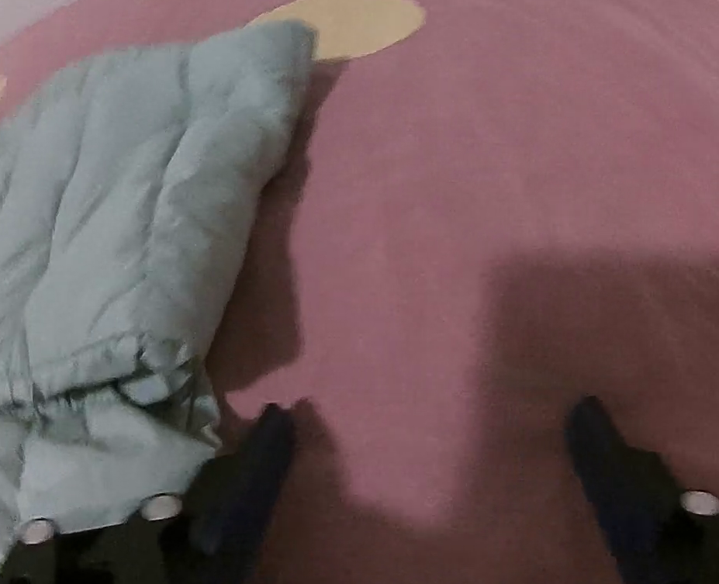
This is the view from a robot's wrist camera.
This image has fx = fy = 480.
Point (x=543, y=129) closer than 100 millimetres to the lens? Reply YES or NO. NO
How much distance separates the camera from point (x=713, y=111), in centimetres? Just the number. 18.7
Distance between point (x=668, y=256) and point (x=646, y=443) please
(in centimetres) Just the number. 7.2
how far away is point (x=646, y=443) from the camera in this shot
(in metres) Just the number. 0.114
